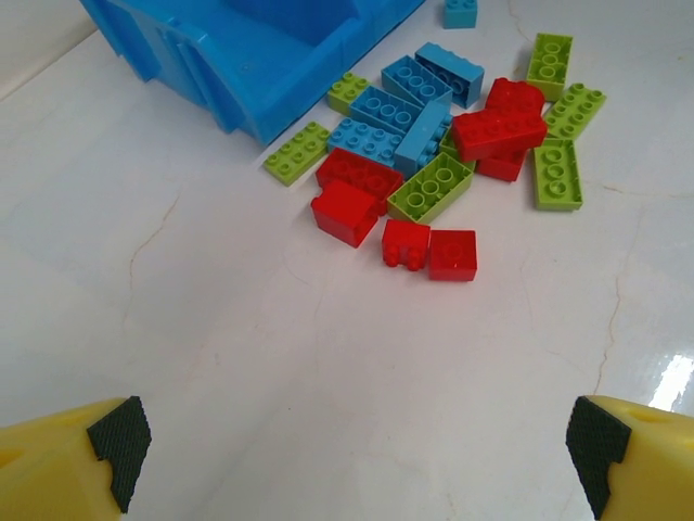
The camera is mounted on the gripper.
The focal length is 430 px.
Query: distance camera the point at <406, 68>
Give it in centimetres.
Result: 38.9 cm.
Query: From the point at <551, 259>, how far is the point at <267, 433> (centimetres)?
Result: 23.5 cm.
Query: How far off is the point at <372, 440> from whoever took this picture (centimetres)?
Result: 27.1 cm.
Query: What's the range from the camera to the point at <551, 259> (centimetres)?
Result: 31.2 cm.
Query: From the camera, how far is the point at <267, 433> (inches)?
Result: 11.0 in.
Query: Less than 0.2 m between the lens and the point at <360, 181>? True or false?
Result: False.
